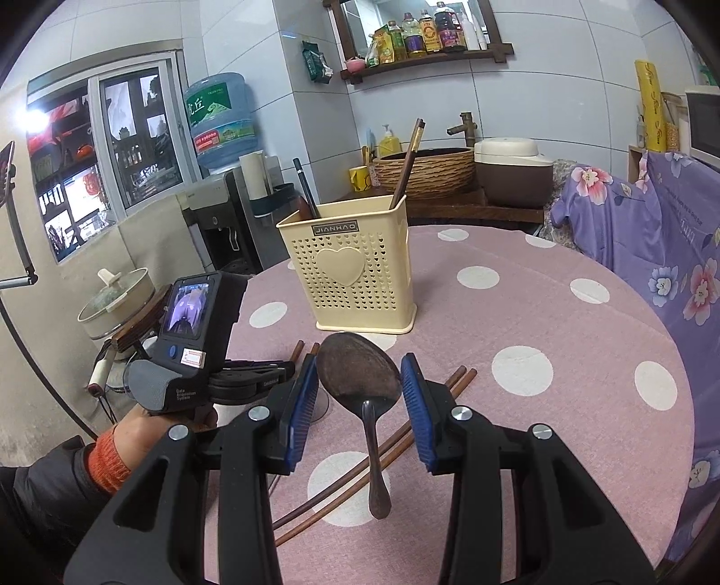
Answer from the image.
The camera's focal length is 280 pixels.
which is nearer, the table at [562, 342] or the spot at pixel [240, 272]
the table at [562, 342]

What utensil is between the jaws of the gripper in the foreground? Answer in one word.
Ladle

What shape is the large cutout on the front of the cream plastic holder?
It is shaped like a heart.

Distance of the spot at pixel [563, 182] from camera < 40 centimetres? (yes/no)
no

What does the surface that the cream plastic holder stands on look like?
It is a dusty pink tabletop with white polka dots.

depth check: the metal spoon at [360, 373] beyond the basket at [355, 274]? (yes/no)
no

